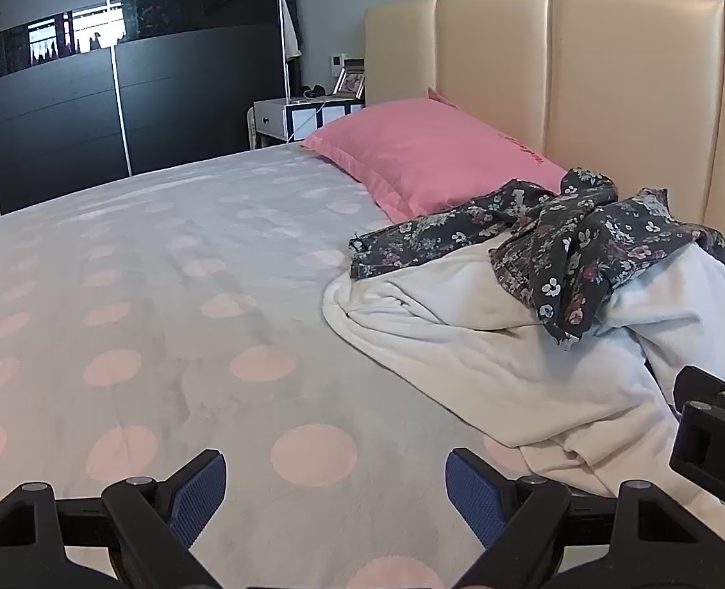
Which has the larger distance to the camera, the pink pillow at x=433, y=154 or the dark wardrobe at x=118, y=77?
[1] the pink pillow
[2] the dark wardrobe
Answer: [2] the dark wardrobe
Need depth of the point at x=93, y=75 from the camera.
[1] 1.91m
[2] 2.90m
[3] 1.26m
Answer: [1] 1.91m
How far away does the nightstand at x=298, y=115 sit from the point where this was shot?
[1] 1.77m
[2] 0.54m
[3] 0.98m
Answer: [1] 1.77m
